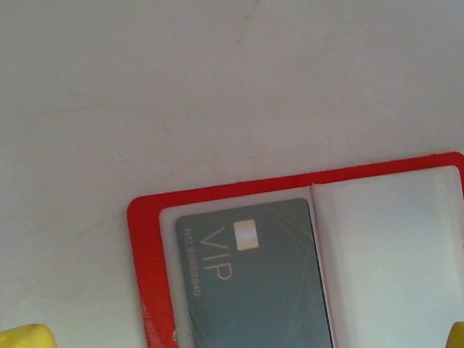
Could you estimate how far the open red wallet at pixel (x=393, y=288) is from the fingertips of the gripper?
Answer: 103 millimeters.
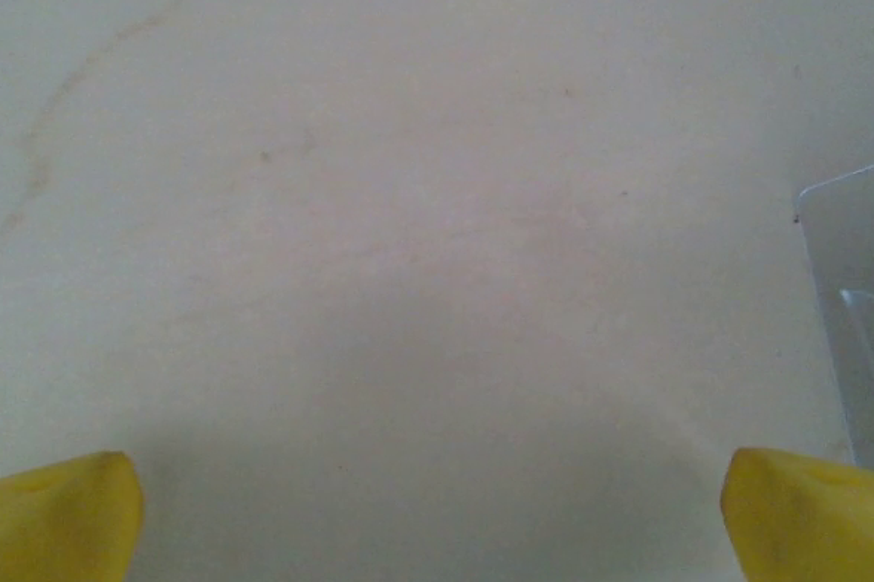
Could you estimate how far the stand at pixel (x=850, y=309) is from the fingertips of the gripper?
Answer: 96 millimeters.
